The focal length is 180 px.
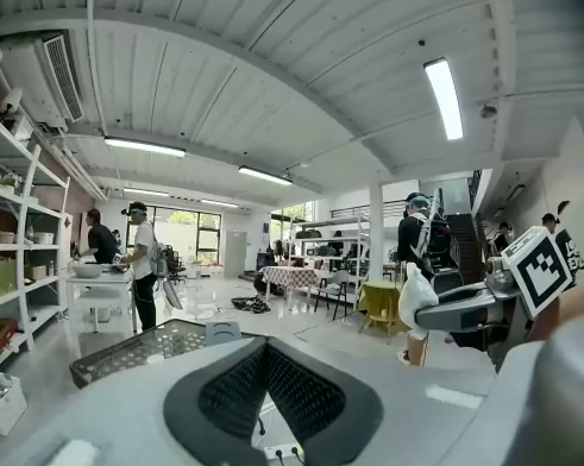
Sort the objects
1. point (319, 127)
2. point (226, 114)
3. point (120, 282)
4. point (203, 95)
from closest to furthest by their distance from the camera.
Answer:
point (120, 282)
point (203, 95)
point (226, 114)
point (319, 127)

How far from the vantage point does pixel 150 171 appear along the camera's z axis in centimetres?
340.7

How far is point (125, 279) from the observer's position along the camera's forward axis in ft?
3.55

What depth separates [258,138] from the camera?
9.104 ft

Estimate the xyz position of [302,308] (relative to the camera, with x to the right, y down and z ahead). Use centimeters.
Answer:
(23.5, 144.1, 329.1)

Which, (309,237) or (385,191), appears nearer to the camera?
(309,237)

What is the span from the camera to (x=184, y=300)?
297.5cm

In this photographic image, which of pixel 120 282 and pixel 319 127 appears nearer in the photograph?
pixel 120 282

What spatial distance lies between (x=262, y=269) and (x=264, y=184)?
2.25 metres

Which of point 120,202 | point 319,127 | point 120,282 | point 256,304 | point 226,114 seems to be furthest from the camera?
point 120,202

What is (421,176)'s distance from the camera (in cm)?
317.0

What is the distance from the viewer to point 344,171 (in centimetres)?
391.2

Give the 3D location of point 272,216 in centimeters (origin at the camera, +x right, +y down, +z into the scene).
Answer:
(-58.3, -50.8, 559.0)

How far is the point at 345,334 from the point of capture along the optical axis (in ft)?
7.30

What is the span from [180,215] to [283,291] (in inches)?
149.86

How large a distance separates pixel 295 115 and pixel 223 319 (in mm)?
3106

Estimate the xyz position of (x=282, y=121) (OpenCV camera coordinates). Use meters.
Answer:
(-0.093, -1.596, 2.404)

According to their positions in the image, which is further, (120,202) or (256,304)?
(120,202)

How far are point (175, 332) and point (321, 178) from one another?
168.57 inches

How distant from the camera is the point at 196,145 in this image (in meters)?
2.73

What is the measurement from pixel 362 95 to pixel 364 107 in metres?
0.21

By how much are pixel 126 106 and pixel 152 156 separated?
1.47 meters

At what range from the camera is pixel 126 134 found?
191.6cm
